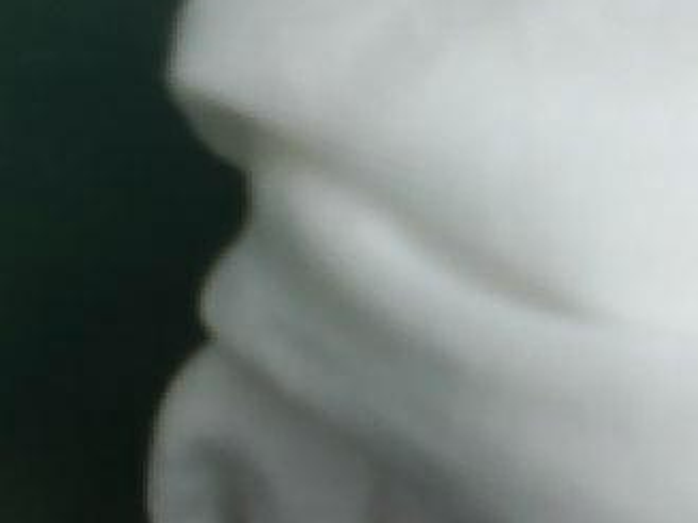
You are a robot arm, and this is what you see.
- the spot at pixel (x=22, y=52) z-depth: 0.100 m.
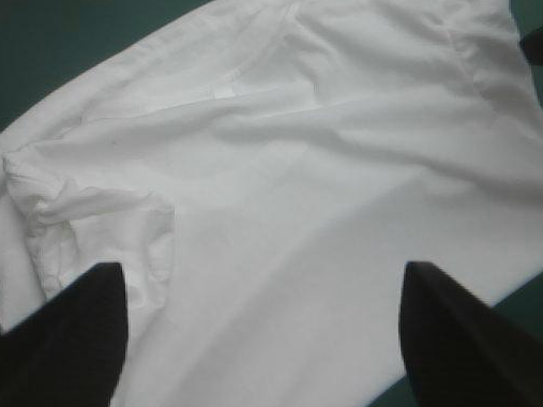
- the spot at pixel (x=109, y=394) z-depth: 0.112 m.
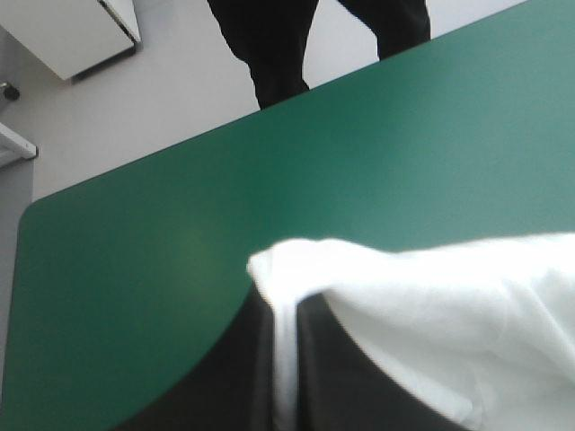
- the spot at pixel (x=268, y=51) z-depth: 0.958 m.
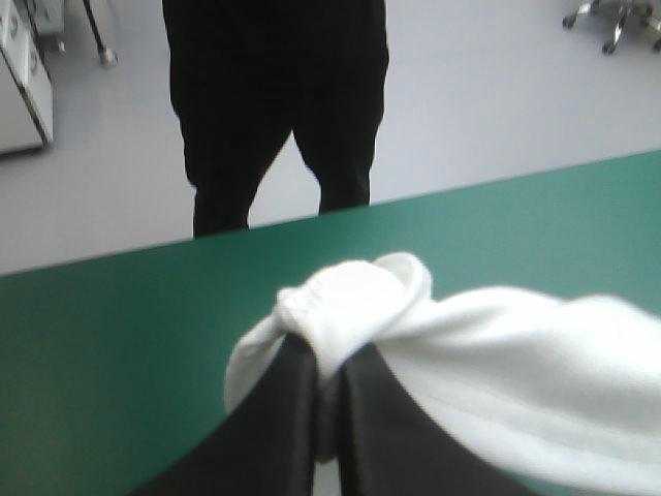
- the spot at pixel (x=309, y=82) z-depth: 0.917 m.
